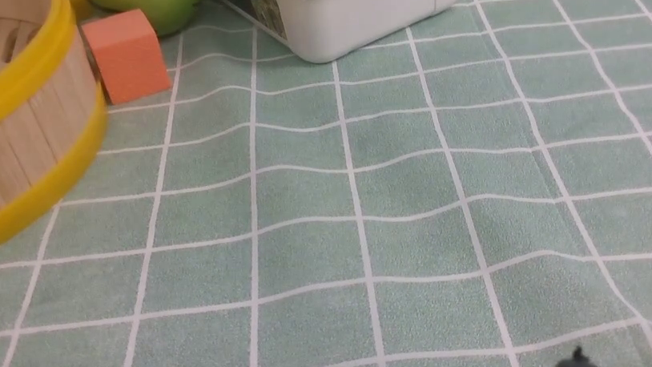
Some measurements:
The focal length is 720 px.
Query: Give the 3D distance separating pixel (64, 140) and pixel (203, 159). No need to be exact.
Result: 68 mm
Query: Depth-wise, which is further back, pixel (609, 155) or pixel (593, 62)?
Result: pixel (593, 62)
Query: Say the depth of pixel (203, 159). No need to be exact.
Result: 381 mm
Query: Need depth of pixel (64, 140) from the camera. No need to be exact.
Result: 367 mm
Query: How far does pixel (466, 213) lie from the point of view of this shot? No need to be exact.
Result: 323 mm
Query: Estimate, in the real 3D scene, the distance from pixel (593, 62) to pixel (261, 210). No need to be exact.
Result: 209 mm
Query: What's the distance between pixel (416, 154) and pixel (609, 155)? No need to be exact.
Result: 92 mm
